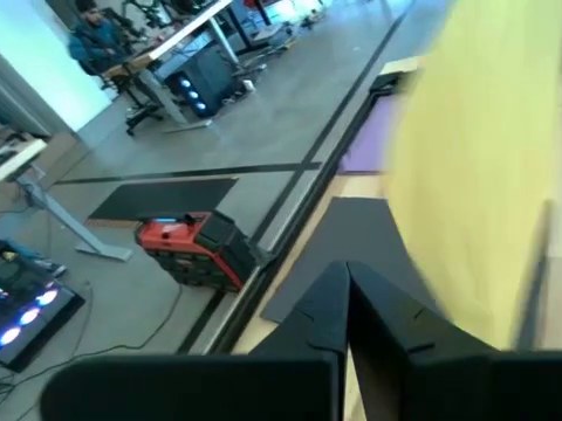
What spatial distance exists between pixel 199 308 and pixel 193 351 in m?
0.215

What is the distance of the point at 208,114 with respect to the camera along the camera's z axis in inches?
136.15

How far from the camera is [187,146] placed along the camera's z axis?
10.632 ft

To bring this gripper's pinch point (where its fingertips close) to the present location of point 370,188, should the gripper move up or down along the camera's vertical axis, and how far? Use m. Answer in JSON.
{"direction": "up", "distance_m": 0.055}

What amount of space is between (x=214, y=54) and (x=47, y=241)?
2.045 m

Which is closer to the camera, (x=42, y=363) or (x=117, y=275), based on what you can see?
(x=42, y=363)

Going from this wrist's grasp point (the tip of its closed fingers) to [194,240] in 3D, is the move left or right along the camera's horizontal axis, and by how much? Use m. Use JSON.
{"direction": "left", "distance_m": 0.334}

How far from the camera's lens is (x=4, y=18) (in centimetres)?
416.9

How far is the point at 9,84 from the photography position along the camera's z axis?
447.8cm

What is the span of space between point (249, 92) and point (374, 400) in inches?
142.92

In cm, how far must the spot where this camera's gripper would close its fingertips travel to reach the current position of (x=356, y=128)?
65.5

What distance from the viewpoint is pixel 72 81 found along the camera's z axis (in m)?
4.663

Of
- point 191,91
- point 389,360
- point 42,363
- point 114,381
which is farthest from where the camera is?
point 191,91

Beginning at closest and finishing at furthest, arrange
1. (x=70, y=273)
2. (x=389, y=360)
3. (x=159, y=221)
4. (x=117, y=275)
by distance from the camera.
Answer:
1. (x=389, y=360)
2. (x=159, y=221)
3. (x=117, y=275)
4. (x=70, y=273)

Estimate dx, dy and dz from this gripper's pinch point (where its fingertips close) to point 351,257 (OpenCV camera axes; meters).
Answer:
(0.076, 0.043, 0.397)

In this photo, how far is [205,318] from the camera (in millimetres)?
1632

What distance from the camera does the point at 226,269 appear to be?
4.950 ft

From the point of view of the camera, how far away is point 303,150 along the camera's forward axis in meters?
2.294

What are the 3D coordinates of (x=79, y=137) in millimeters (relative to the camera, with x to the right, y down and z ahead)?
(-2546, -928, 5055)

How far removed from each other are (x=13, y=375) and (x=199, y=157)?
1.714 m

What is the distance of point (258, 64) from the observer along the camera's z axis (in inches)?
147.35

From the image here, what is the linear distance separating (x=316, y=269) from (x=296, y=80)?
2.947 m

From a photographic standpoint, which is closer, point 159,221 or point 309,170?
point 159,221

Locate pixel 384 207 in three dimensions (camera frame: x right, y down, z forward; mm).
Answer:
(152, -4, 546)

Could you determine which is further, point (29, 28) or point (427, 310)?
point (29, 28)

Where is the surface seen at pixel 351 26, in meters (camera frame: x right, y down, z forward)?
(0.684, -1.773, 3.604)

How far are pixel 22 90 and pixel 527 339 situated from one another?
5397mm
